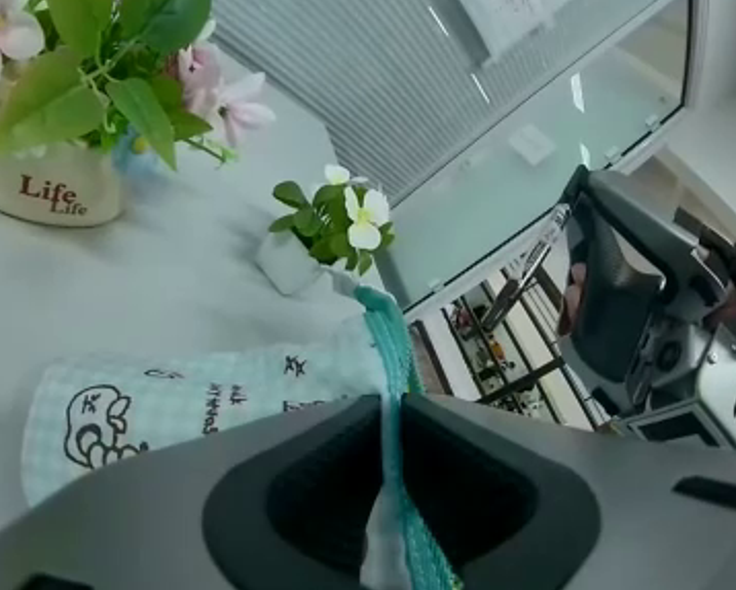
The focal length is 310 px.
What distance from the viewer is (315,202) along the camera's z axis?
0.880 ft

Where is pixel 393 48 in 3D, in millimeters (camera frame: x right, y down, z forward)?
(61, -655, 667)

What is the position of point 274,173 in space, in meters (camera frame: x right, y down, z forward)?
(-0.150, -0.187, 0.454)

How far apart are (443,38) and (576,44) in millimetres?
549

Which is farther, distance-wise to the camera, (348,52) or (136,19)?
(348,52)

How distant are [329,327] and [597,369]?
273 mm

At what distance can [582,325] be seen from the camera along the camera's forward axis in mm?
167

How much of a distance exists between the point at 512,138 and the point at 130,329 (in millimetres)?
2264

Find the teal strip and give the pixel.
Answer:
(391, 364)

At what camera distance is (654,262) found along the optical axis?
0.437 feet

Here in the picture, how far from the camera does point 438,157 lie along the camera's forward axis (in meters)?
1.066

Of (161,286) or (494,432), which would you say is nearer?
(494,432)

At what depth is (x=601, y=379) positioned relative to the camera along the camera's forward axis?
0.160 m

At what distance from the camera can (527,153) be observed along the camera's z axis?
1.753m

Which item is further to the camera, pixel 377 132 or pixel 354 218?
pixel 377 132

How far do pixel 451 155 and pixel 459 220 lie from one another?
1.034 metres

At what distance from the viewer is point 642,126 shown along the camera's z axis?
1.286 meters

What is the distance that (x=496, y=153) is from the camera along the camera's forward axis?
1886mm
